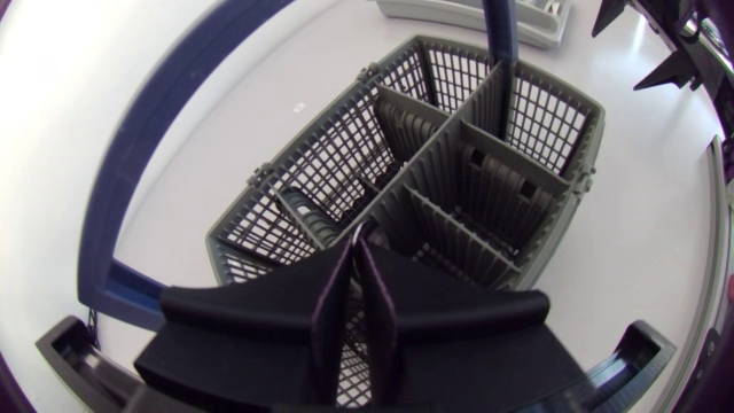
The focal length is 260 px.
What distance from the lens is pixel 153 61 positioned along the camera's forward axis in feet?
1.200

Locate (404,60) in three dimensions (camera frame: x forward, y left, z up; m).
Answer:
(0.174, -0.035, 0.094)

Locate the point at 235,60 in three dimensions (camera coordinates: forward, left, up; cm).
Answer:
(50.3, 27.8, 29.3)

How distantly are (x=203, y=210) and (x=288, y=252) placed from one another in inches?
10.02

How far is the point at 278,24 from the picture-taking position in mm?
525

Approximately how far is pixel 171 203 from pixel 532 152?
0.550 metres

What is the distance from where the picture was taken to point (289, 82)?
1.411ft

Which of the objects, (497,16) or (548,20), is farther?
(548,20)

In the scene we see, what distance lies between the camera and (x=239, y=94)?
490 mm

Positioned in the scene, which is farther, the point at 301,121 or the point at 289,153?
the point at 301,121

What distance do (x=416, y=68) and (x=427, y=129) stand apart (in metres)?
0.062

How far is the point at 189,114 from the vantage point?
0.487 meters

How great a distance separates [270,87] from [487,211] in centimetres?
43.2

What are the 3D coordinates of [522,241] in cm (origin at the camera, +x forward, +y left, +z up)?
(15.1, -11.5, -3.7)

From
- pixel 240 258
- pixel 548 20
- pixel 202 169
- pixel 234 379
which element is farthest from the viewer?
pixel 202 169

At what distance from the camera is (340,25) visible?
485mm

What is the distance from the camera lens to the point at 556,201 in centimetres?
10.5

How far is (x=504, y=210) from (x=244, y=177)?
1.061ft

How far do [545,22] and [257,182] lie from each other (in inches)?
17.90

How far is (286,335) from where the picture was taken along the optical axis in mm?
38

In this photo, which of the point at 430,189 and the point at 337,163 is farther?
the point at 337,163

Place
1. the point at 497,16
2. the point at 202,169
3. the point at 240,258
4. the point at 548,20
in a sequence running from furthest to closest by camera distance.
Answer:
the point at 202,169 → the point at 548,20 → the point at 240,258 → the point at 497,16

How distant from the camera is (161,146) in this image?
466 millimetres
